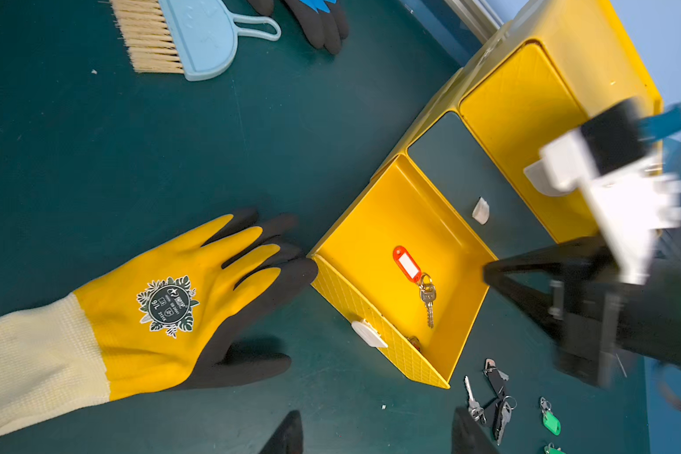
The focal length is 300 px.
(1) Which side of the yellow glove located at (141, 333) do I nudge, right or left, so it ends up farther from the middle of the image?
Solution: right
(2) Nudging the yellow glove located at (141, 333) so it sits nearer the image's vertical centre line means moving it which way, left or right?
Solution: right
